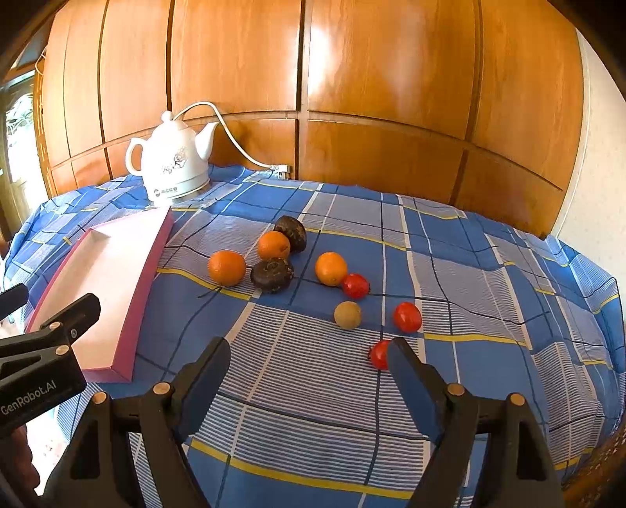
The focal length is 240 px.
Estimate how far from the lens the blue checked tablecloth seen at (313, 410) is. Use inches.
About 6.0in

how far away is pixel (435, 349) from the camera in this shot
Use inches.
About 7.9in

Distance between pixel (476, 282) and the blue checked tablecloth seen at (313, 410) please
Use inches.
About 11.1in

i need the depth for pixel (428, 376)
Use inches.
About 3.0in

